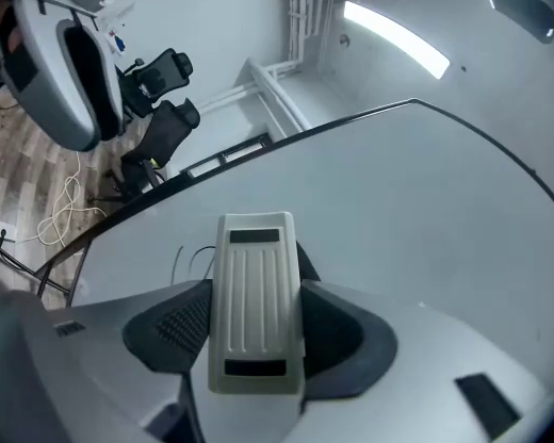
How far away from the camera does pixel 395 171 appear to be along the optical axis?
6.92 inches

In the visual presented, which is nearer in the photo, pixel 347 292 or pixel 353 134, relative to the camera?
pixel 347 292

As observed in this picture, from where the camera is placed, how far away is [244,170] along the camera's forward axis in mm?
241

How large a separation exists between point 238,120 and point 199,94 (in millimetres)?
845

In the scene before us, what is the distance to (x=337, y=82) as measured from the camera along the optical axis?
2.082 meters

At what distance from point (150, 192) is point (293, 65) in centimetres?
301.6

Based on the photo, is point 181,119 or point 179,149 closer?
point 181,119

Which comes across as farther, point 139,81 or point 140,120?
point 140,120

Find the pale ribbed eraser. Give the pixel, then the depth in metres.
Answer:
(253, 301), 0.085 metres

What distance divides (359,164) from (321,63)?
10.433ft

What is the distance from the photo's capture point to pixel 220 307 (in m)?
0.083

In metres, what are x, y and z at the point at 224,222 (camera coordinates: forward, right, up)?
(0.104, -0.035, -0.001)

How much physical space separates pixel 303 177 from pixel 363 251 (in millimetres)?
116

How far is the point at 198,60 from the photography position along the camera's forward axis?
152.6 centimetres

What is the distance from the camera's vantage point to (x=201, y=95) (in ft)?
6.735

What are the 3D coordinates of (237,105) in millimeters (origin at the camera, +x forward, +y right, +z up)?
(2252, -631, 1931)

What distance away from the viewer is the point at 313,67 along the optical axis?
214.1cm

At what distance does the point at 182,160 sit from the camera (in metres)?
2.229
